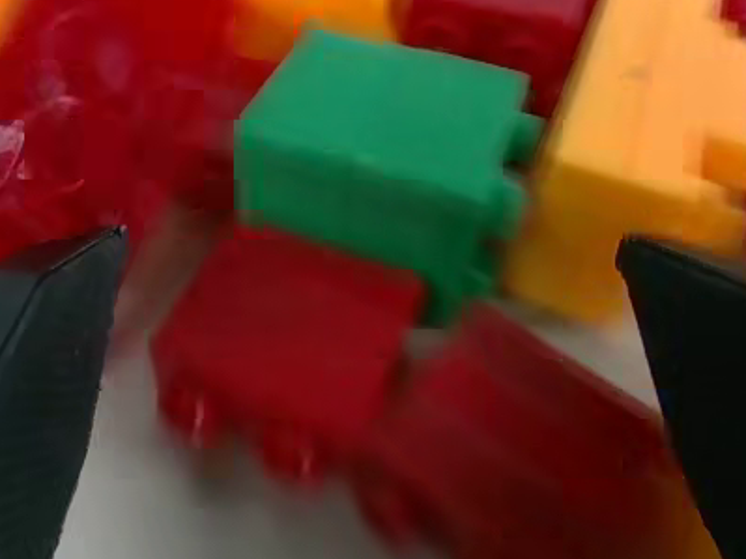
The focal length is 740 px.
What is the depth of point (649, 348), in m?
0.09
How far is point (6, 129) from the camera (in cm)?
11.5
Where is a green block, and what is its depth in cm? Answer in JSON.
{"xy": [374, 148], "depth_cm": 11.9}
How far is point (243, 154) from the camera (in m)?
0.12
